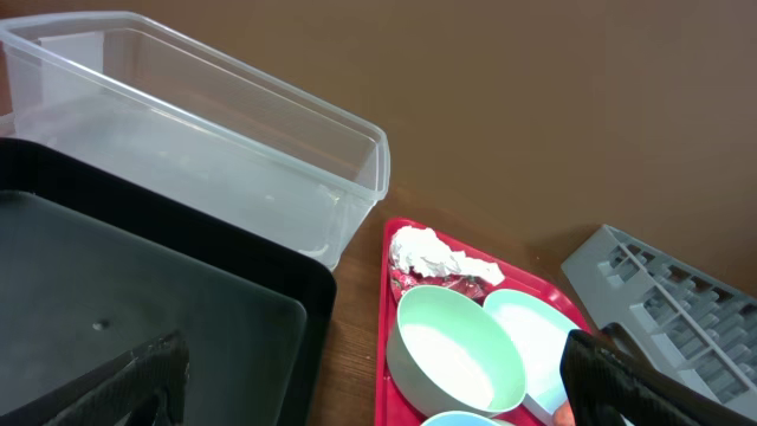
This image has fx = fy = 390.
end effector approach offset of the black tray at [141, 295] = 5.6 in
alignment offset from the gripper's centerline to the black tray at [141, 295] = 6.5 in left, then 3.8 in down
